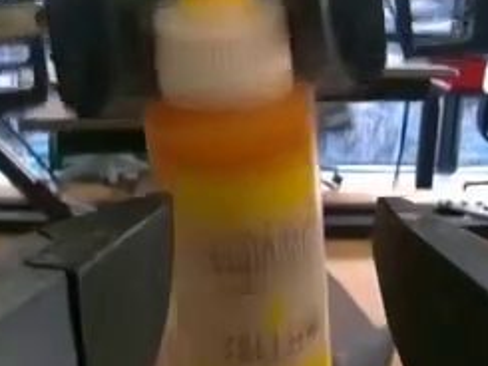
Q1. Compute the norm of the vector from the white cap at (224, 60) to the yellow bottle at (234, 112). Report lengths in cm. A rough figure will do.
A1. about 1 centimetre

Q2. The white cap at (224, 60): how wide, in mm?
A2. about 17 millimetres

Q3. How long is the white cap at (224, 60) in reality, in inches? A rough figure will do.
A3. about 1 inch

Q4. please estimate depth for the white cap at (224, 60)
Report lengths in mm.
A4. about 113 millimetres

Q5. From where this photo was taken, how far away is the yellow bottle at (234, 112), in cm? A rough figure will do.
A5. about 12 centimetres

